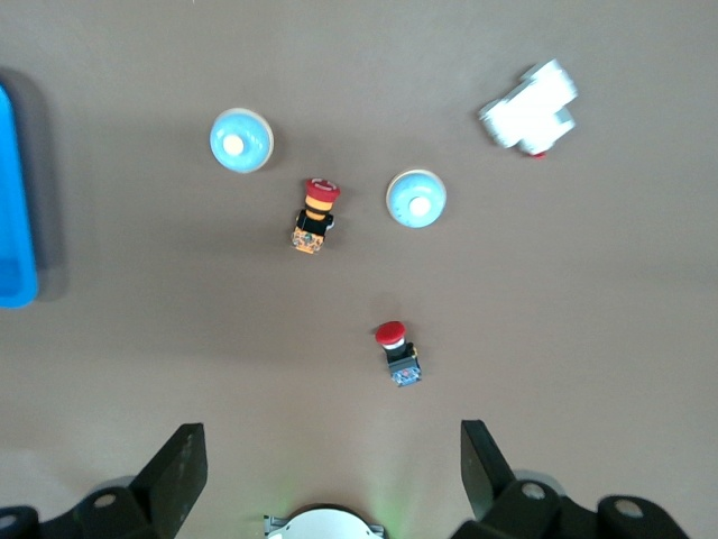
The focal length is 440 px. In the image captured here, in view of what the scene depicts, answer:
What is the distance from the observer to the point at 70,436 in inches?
24.35

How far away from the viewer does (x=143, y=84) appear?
445 mm

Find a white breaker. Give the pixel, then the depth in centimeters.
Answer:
(530,108), 42.1 centimeters

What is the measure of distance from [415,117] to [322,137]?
0.101 meters

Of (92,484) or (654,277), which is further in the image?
(92,484)

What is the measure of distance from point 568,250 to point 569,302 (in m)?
0.069

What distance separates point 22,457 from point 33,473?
0.103ft

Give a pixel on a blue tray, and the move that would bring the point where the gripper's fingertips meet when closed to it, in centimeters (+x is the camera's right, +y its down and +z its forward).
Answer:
[11, 258], offset (-40.7, -7.5, 35.0)

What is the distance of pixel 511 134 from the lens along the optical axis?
430 millimetres

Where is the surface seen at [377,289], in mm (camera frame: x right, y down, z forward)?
(19, 22, 532)

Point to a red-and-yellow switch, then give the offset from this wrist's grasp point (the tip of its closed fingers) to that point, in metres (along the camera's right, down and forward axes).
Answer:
(316,215), offset (-0.038, -0.121, 0.307)

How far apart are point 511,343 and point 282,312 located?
29.6 cm

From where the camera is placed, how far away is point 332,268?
522 mm

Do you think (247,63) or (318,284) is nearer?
(247,63)

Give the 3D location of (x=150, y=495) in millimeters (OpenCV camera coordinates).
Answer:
(-55, 59, 113)

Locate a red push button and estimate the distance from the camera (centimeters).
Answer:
(397, 352), 53.4 centimeters

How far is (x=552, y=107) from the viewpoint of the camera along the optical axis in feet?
1.377

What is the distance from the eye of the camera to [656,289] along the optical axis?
0.530 metres

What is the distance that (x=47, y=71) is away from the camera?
441 millimetres

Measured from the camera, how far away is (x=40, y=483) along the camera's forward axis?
25.73 inches

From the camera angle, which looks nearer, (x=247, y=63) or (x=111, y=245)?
(x=247, y=63)
